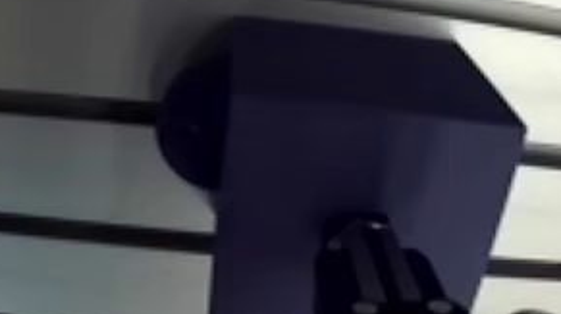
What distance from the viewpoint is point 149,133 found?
0.25 metres

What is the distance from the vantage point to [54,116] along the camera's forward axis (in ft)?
0.81

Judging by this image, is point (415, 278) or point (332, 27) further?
point (332, 27)

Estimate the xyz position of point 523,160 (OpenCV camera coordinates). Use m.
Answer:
(0.091, 0.001, 0.267)

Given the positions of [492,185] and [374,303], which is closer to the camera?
[374,303]

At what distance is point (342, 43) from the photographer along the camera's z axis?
8.69 inches

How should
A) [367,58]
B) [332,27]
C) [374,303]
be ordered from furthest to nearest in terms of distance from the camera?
[332,27]
[367,58]
[374,303]

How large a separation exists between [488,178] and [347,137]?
3.9 cm

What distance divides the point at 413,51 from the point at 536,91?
0.06 metres

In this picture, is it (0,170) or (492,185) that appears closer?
(492,185)

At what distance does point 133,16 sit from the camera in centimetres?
23.3

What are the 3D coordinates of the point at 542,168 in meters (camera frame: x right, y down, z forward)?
(0.098, 0.004, 0.265)

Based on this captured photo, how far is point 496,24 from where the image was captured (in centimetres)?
24.0

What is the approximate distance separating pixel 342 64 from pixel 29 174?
4.86 inches

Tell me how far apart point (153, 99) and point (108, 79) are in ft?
0.05

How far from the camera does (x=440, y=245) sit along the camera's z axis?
0.634ft

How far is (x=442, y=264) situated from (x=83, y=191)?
0.13 m

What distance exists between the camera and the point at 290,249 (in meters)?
0.19

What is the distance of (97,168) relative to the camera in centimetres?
25.7

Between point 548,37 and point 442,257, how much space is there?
0.10 meters

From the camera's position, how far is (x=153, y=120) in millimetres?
254

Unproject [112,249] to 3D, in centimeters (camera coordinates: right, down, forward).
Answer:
(-6.3, 3.5, 27.2)

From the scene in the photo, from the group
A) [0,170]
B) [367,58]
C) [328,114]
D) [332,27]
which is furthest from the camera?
[0,170]
